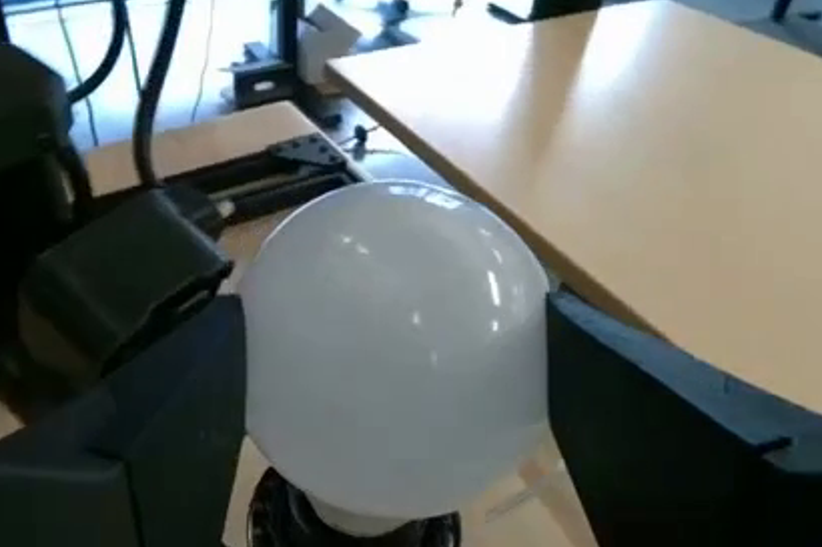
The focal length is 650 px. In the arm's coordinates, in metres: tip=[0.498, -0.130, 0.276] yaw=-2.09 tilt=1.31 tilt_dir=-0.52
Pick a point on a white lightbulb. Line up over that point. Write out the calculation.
White lightbulb: pixel (397, 341)
Where the gripper would land: (399, 321)
Offset right in the picture ≈ -0.002 m
Offset up in the picture ≈ -0.011 m
Picture right, in the arm's axes = (cos(yaw), sin(yaw)) = (cos(-2.09), sin(-2.09)) = (-0.496, -0.868)
Picture up, in the arm's axes = (-sin(yaw), cos(yaw)) = (0.868, -0.496)
Move = offset right × picture right + offset up × picture up = -0.002 × (-0.496, -0.868) + (-0.011) × (0.868, -0.496) = (-0.009, 0.007) m
Target = tip + move = (0.498, -0.130) + (-0.009, 0.007) = (0.489, -0.123) m
Length of the move = √((-0.009)² + 0.007²) = 0.011 m
Lined up before moving (within 0.02 m)? 0.011 < 0.02, so yes
